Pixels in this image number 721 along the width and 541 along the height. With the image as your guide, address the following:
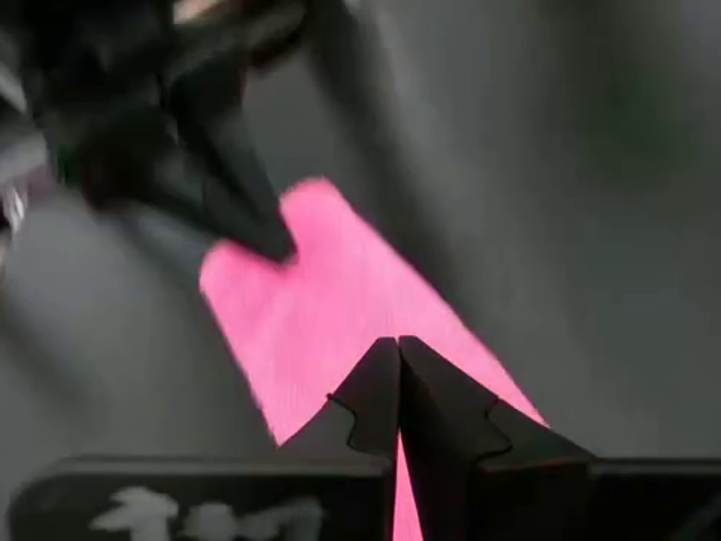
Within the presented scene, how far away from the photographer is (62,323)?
0.34 metres

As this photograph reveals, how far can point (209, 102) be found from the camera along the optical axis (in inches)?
6.96

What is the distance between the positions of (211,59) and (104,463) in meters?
0.17

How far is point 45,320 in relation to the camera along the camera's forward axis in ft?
1.17

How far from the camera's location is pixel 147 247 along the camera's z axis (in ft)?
1.17

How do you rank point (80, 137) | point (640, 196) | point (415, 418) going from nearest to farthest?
point (415, 418), point (80, 137), point (640, 196)

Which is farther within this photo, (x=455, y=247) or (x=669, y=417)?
(x=455, y=247)

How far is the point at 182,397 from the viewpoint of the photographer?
0.26 m

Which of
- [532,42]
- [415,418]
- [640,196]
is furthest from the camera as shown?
[532,42]

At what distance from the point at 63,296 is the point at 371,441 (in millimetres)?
379

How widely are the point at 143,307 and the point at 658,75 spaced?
32.4 cm

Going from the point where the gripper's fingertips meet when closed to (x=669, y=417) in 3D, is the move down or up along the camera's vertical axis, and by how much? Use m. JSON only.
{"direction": "down", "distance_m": 0.030}

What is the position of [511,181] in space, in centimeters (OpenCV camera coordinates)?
(7.6, -4.5, 24.7)

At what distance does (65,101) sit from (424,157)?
185 mm

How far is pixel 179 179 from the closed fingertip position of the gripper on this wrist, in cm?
11.2

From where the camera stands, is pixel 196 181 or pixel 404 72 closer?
pixel 196 181

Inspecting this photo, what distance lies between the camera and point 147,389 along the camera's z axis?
27.4 centimetres

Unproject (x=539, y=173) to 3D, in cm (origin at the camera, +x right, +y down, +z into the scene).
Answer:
(8.8, -4.8, 24.2)

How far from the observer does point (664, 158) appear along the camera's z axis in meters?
0.22

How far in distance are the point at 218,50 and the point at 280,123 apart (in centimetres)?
19.7

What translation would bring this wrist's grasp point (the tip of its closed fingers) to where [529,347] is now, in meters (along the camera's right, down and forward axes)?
(0.060, 0.012, 0.086)

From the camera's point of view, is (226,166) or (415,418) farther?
(226,166)

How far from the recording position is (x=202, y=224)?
0.18 meters

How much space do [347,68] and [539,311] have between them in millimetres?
259

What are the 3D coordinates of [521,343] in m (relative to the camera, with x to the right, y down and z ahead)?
(0.065, 0.029, 0.198)

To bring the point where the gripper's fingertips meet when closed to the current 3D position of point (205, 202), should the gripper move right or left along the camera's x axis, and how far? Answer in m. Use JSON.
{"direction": "left", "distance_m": 0.064}

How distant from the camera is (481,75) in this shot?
30.3 cm
